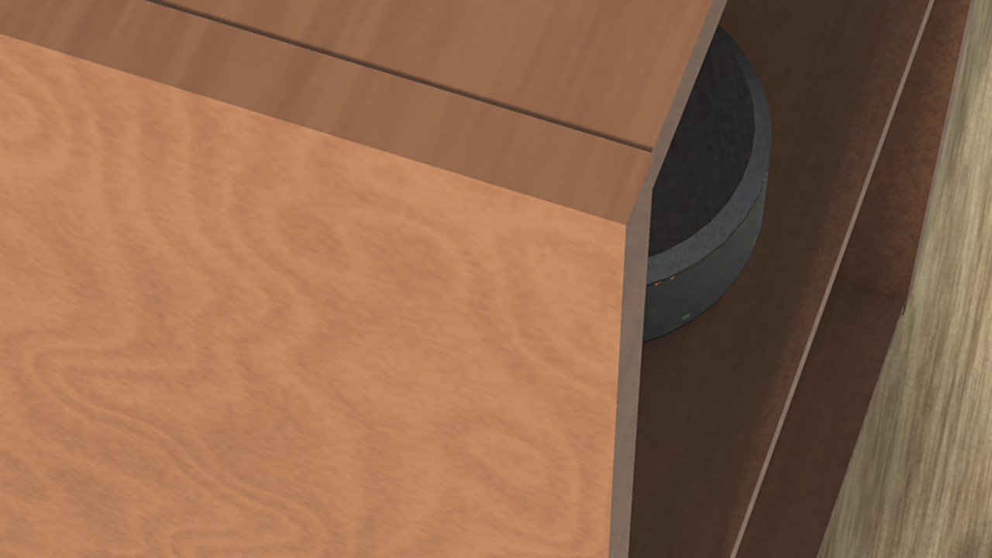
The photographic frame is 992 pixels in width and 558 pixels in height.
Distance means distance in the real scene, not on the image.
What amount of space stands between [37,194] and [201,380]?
0.047 metres

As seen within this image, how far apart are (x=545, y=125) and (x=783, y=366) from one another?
1.065 ft

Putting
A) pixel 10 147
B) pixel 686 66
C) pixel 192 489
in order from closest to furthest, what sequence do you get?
pixel 686 66, pixel 10 147, pixel 192 489

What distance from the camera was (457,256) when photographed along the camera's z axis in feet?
1.327

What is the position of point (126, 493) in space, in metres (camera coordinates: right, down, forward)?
(-0.061, 0.035, 0.512)

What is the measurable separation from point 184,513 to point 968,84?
25.41 inches

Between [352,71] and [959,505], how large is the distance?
66.2 centimetres

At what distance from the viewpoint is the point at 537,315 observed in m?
0.410

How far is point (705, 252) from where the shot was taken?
26.99 inches

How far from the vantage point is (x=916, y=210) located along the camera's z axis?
1004 millimetres

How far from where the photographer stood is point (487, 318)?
41.6cm

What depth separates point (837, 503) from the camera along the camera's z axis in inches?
40.40

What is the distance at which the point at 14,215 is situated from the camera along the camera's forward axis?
440 millimetres

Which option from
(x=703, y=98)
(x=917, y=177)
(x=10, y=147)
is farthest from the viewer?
(x=917, y=177)

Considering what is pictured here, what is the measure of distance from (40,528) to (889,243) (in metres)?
0.533

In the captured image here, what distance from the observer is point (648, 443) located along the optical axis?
69.7cm

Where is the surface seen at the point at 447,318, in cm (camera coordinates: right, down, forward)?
(-0.7, 0.5, 42.0)

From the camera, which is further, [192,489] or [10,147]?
[192,489]

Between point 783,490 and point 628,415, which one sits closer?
point 628,415

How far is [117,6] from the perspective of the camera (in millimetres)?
400

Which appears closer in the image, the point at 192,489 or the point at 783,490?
the point at 192,489

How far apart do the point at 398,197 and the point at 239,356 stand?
65 millimetres

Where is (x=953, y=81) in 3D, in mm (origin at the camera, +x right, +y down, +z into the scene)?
(137, -59, 938)
